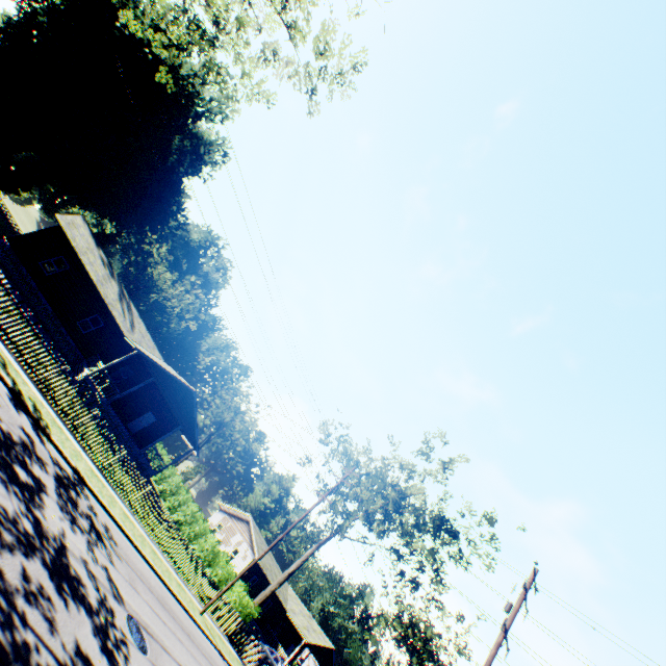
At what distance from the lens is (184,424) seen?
2862cm

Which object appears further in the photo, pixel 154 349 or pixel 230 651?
pixel 154 349

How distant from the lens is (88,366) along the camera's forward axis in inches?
1096

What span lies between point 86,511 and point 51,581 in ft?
16.6

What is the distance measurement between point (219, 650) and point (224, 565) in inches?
343

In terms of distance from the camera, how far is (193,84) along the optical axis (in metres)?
48.5

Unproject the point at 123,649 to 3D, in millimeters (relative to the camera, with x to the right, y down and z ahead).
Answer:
(-4838, 7311, 7684)

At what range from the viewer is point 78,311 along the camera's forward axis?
88.0 ft

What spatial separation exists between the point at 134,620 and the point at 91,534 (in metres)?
2.73

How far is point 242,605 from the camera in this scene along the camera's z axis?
74.7ft

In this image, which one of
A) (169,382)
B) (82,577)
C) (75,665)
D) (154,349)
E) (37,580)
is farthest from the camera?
(154,349)

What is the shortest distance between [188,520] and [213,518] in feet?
52.5

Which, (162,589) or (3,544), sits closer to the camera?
(3,544)

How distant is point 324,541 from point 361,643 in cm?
7148

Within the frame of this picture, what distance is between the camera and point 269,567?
133 feet

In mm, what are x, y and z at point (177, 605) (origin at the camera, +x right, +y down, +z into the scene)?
(-6979, 12207, 14938)

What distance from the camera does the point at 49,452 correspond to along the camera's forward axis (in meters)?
10.8

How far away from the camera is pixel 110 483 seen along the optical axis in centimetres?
1585

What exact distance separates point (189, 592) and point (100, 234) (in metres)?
63.2

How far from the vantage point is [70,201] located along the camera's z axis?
64688 millimetres

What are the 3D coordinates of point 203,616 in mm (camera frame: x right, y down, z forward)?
(-7094, 15528, 18234)

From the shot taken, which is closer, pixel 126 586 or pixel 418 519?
pixel 126 586

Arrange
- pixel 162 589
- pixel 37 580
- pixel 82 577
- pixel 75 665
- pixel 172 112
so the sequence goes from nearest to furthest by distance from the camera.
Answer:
pixel 75 665, pixel 37 580, pixel 82 577, pixel 162 589, pixel 172 112
